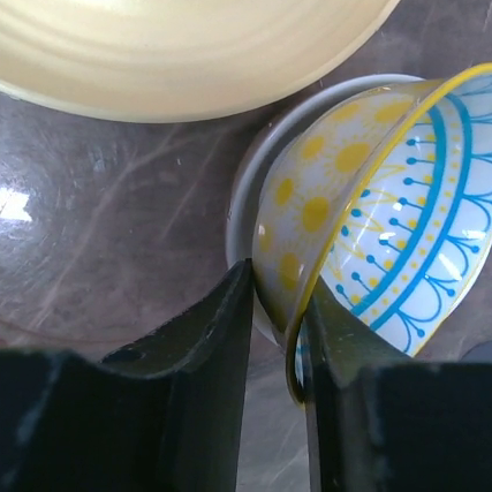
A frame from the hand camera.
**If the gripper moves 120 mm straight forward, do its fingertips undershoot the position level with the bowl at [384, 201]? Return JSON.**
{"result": false}

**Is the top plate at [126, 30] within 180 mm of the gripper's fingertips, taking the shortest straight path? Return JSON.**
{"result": true}

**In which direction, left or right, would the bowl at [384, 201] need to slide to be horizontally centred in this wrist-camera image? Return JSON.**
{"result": "left"}

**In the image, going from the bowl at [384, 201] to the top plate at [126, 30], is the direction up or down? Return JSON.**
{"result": "up"}

